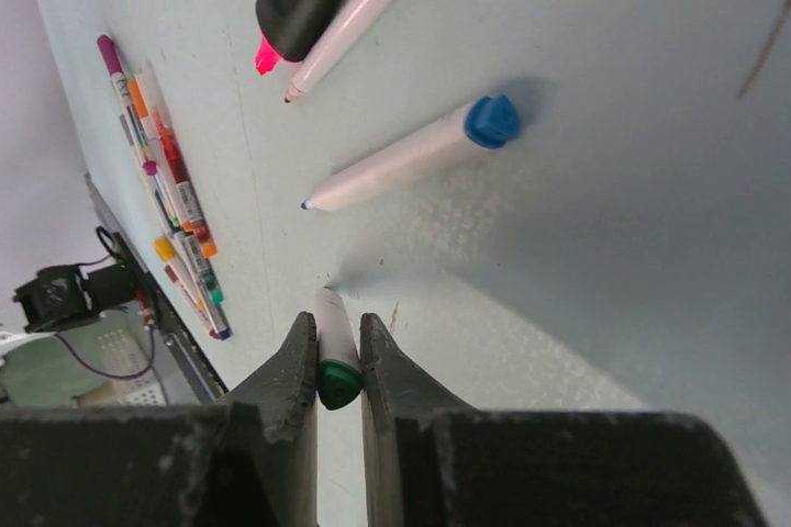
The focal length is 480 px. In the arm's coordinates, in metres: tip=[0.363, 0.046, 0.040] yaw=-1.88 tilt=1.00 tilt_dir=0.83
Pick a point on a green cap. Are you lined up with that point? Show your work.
Green cap: at (338, 376)
Going straight down, the gripper lands at: (421, 285)
Error right in the image ≈ 0.031 m (measured in the arm's xy plane; from this camera angle, the point appears left of the landing spot)
Error up in the image ≈ 0.012 m (measured in the arm's xy plane; from this camera angle, the point appears below the landing spot)
Image right, in the arm's axes = (cos(yaw), sin(yaw)) = (cos(-1.88), sin(-1.88)) = (-0.304, -0.953)
Image up, in the arm's axes = (-sin(yaw), cos(yaw)) = (0.953, -0.304)
Move = error right × image right + error up × image up = 0.031 × (-0.304, -0.953) + 0.012 × (0.953, -0.304) = (0.002, -0.033) m
New position = tip + move = (0.363, 0.046) + (0.002, -0.033) = (0.365, 0.013) m
Distance to move = √(0.002² + (-0.033)²) = 0.033 m
Lined up (within 0.02 m)? 0.033 ≥ 0.02, so no
